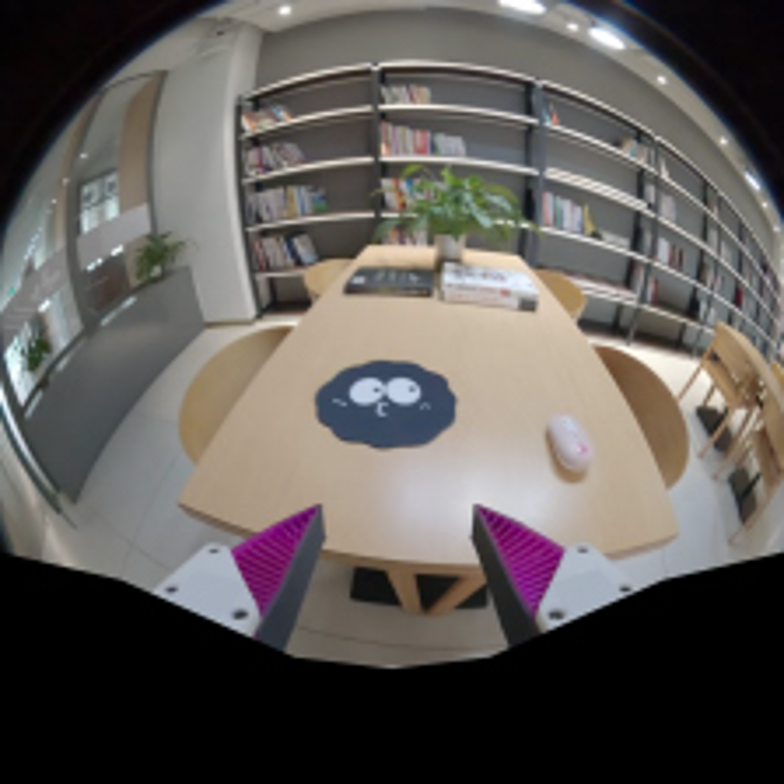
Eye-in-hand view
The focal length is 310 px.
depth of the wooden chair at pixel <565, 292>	42 inches.
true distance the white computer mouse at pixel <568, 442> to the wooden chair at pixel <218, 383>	27 inches.
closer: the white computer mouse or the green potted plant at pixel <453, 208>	The white computer mouse.
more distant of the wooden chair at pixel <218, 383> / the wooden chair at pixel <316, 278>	The wooden chair at pixel <316, 278>.
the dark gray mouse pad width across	8 inches.
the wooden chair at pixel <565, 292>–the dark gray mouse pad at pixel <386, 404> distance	40 inches.
